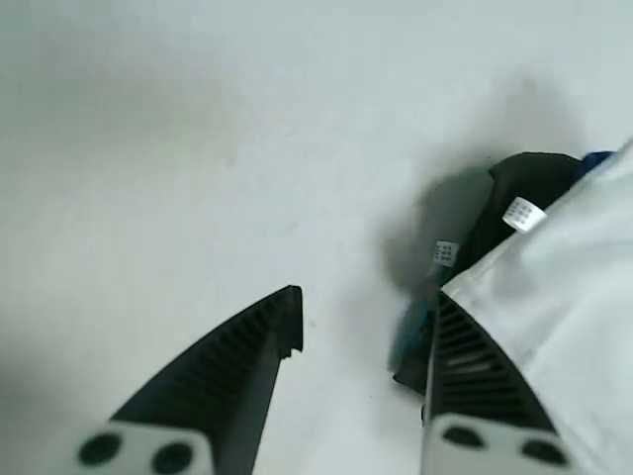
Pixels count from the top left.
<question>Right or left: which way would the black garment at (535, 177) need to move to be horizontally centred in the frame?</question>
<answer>Left</answer>
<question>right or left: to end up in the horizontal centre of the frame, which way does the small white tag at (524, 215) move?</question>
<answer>Left</answer>
